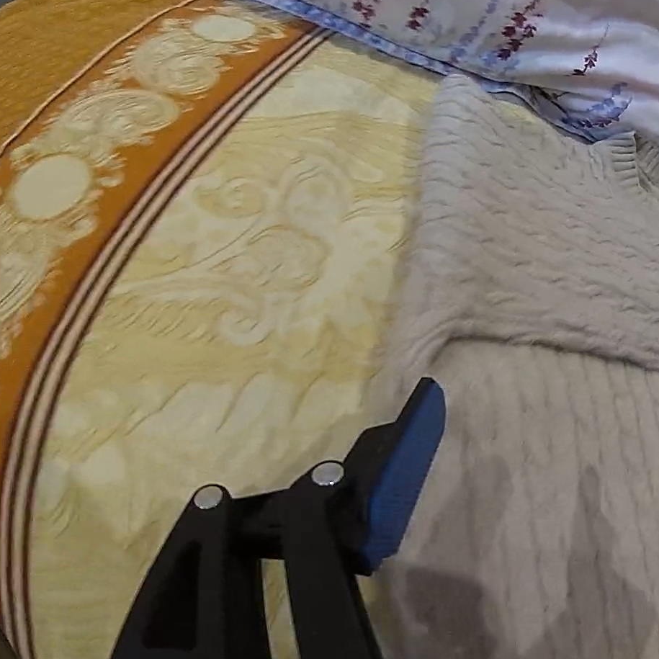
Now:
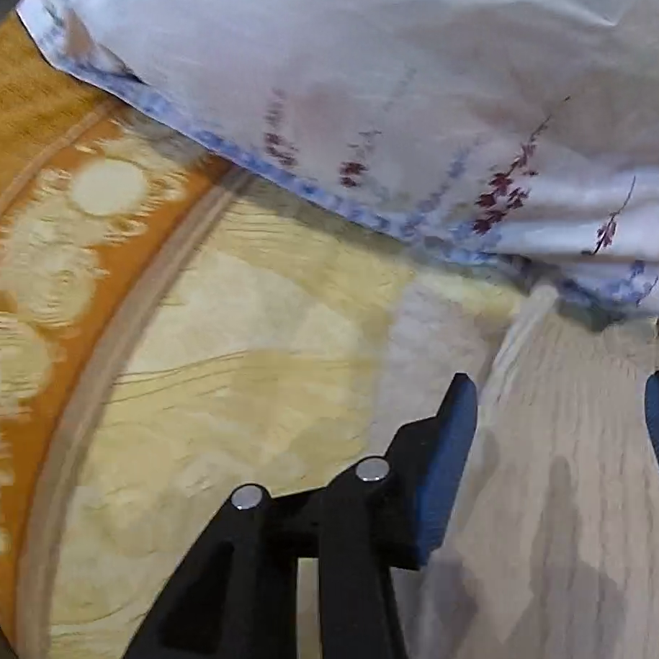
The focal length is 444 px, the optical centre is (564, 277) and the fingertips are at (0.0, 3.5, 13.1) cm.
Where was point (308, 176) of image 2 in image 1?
[381, 25]
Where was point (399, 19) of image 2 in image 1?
out of view
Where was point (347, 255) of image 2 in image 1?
[406, 77]
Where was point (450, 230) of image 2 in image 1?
[482, 58]
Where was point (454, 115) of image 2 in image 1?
out of view
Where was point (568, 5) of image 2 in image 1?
out of view
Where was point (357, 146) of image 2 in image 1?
out of view
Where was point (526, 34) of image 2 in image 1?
out of view
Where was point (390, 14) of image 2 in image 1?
out of view
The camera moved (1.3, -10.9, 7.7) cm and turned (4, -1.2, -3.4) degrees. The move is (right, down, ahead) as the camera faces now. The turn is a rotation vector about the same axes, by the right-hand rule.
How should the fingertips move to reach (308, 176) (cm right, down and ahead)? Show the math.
In image 1: (381, 25)
Lens distortion: too large to triangulate
Estimated depth ≈ 17.4 cm
Right of the camera ≈ -11.6 cm
Down from the camera ≈ -4.6 cm
From the fingertips = (right, down, depth) - fingertips = (-11.6, -4.6, 17.4) - (0.0, 3.5, 13.1) = (-11.6, -8.1, 4.3) cm
Between the fingers? no
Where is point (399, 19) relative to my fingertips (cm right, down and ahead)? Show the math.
In image 1: out of view, so can't triangulate
Estimated depth ≈ 12.3 cm
Right of the camera ≈ -5.5 cm
Down from the camera ≈ -8.6 cm
From the fingertips = (right, down, depth) - fingertips = (-5.5, -8.6, 12.3) - (0.0, 3.5, 13.1) = (-5.5, -12.1, -0.8) cm
Between the fingers? no
